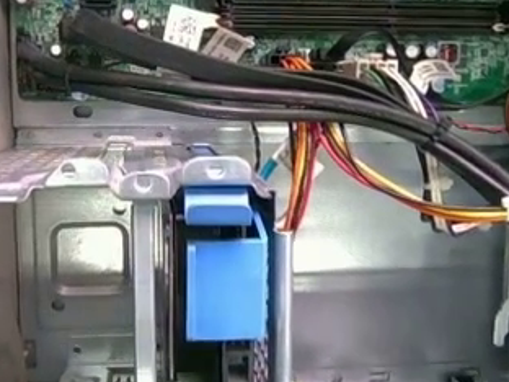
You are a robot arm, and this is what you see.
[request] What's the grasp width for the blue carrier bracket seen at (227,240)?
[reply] 0.8 inches
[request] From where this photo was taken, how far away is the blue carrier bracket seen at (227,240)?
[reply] 6.6 inches
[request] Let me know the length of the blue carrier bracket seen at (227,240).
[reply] 1.6 inches
